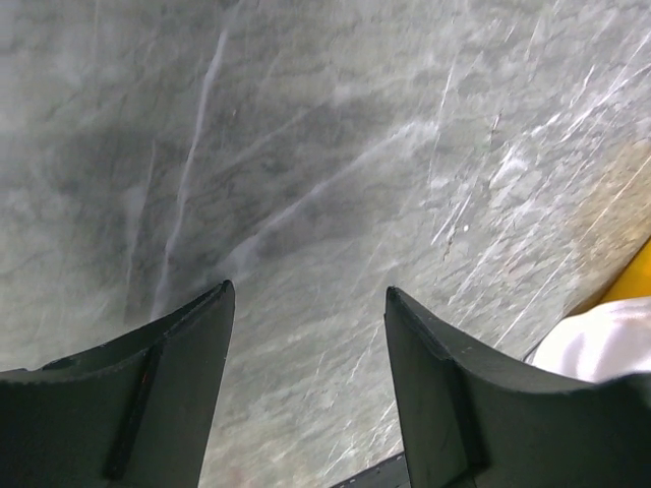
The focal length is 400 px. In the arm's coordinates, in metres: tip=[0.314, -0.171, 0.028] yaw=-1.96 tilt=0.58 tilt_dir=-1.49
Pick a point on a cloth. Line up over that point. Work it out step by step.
Cloth: pixel (602, 345)
Where the gripper would land: (287, 266)
Offset right in the image ≈ 0.297 m
Offset up in the image ≈ -0.189 m
Image right, in the arm's axes = (cos(yaw), sin(yaw)) = (cos(-1.96), sin(-1.96)) = (-0.379, -0.925)
Image up, in the arm's axes = (-sin(yaw), cos(yaw)) = (0.925, -0.379)
Move = offset right * image right + offset up * image up = 0.297 * (-0.379, -0.925) + (-0.189) * (0.925, -0.379) = (-0.287, -0.203) m
New position = tip + move = (0.314, -0.171) + (-0.287, -0.203) = (0.027, -0.374) m
Length of the move = sqrt((-0.287)^2 + (-0.203)^2) = 0.352 m
Lined up before the move (within 0.02 m)? 0.352 >= 0.02, so no
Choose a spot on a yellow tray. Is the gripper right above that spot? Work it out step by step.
Yellow tray: pixel (634, 282)
Where the gripper would land: (287, 266)
Offset right in the image ≈ 0.341 m
Offset up in the image ≈ -0.142 m
Image right, in the arm's axes = (cos(yaw), sin(yaw)) = (cos(-1.96), sin(-1.96)) = (-0.379, -0.925)
Image up, in the arm's axes = (-sin(yaw), cos(yaw)) = (0.925, -0.379)
Move = offset right * image right + offset up * image up = 0.341 * (-0.379, -0.925) + (-0.142) * (0.925, -0.379) = (-0.261, -0.262) m
New position = tip + move = (0.314, -0.171) + (-0.261, -0.262) = (0.053, -0.433) m
Length of the move = sqrt((-0.261)^2 + (-0.262)^2) = 0.370 m
Lined up (within 0.02 m)? 0.370 >= 0.02, so no
